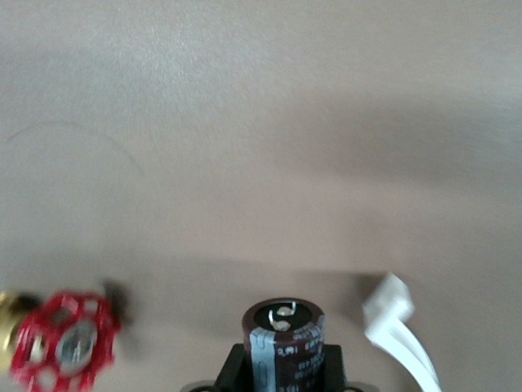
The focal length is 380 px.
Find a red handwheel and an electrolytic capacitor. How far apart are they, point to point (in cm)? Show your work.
Red handwheel: pixel (61, 345), depth ≈ 16.7 cm
Electrolytic capacitor: pixel (286, 374), depth ≈ 12.7 cm
Offset in the image plane ≈ 10.4 cm
Depth offset = 16.7 - 12.7 = 4.0 cm
Straight-line distance = sqrt(offset in the image plane^2 + depth offset^2) = sqrt(10.4^2 + 4.0^2) = 11.1 cm
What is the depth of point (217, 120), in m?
0.17
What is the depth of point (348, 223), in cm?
18.1
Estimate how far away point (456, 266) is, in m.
0.19
